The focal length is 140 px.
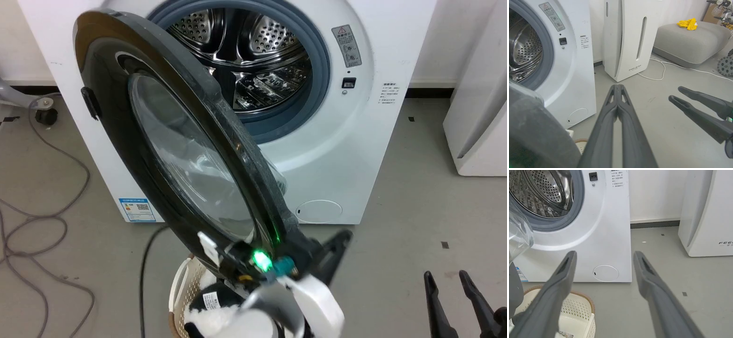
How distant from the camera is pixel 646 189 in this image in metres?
0.878

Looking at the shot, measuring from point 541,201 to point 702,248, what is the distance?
0.878 m

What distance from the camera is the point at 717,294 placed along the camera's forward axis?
0.631 metres

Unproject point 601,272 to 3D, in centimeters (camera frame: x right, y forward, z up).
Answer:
(-8.6, 62.2, -7.8)

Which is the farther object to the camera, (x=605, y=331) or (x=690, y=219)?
(x=690, y=219)

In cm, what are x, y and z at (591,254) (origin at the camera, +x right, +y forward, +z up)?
(-11.7, 55.6, -0.1)

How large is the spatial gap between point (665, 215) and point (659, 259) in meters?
0.354

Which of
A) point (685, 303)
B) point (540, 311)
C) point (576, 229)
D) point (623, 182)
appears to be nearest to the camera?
point (540, 311)

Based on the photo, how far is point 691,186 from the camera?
66.1cm

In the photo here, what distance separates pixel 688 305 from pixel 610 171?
0.559 metres

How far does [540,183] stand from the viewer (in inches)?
28.02

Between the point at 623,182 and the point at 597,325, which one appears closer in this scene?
the point at 623,182

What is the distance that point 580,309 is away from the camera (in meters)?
0.533

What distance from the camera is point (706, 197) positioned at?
598 millimetres

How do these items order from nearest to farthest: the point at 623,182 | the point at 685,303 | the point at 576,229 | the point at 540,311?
the point at 540,311, the point at 623,182, the point at 576,229, the point at 685,303

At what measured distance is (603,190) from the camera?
41.1 cm

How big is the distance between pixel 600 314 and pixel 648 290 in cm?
55.1

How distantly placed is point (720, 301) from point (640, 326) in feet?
1.071

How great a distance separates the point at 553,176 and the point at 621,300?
712 mm

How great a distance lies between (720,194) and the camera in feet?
1.816

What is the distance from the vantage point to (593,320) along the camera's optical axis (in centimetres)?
41.5

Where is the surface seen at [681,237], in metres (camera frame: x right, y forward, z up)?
(0.338, 0.859, 0.095)
